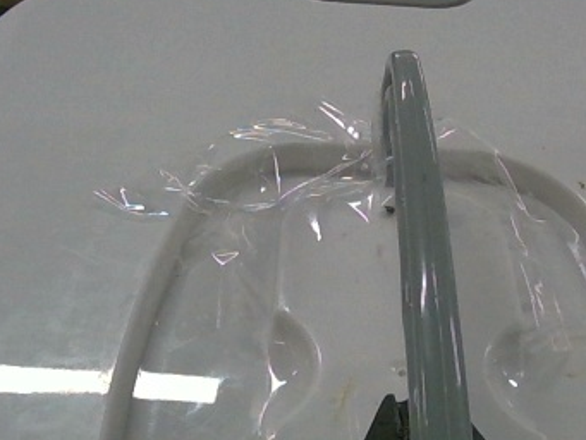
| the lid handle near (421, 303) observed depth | 0.08 metres |
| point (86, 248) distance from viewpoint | 0.15 metres |
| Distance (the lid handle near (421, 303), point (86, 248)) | 0.09 metres |
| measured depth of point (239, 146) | 0.17 metres |
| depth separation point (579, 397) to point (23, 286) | 0.02 metres |
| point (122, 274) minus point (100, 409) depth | 0.02 metres |
